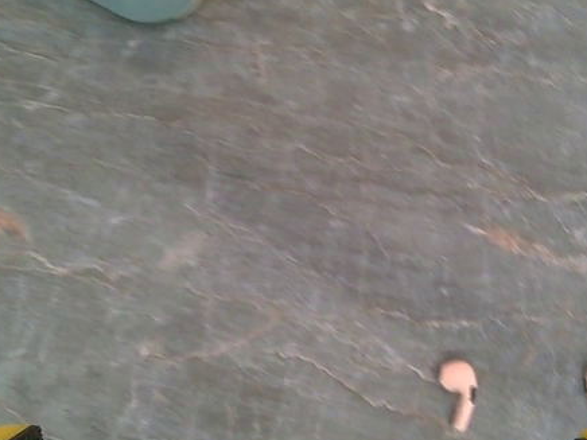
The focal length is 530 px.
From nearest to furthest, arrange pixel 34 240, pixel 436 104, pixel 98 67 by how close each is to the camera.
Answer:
pixel 34 240 < pixel 98 67 < pixel 436 104

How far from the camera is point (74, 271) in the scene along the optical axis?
0.228 meters

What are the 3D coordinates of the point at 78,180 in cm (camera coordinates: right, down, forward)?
(-9.5, -1.7, 23.7)

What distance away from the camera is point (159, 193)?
24.3 cm

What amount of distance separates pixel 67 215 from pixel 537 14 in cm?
27.9

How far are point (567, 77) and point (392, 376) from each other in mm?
200

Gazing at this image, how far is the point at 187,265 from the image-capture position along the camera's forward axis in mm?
239

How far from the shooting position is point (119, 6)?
0.802ft

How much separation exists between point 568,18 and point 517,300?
173mm

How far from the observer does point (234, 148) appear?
0.838 feet

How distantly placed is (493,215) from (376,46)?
0.356 ft

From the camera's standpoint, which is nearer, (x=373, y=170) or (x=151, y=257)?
(x=151, y=257)

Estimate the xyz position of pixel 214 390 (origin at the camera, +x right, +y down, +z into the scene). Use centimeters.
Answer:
(-3.5, 7.6, 23.0)

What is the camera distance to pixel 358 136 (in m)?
0.271

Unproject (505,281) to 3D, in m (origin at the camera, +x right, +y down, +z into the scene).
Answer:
(0.110, 0.032, 0.272)

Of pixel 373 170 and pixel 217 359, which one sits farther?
pixel 373 170

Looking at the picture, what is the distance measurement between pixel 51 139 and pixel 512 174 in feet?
0.756

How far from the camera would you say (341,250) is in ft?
0.839

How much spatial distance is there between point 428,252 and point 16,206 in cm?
19.2

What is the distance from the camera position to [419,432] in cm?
24.5

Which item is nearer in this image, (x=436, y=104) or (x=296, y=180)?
(x=296, y=180)

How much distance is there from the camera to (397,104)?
27.9cm

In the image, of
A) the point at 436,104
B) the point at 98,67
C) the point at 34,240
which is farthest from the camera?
the point at 436,104
